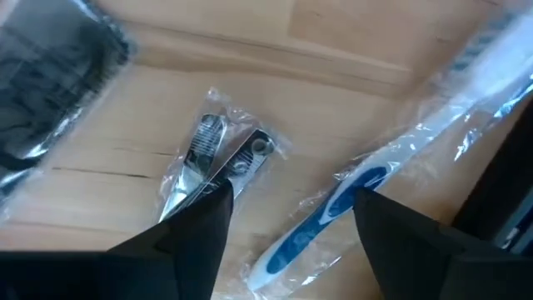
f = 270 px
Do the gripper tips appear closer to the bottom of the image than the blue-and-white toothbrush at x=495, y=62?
yes
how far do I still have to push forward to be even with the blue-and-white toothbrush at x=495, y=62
about 0.9 centimetres
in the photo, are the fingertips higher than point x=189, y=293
yes
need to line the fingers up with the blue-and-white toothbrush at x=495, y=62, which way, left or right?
right
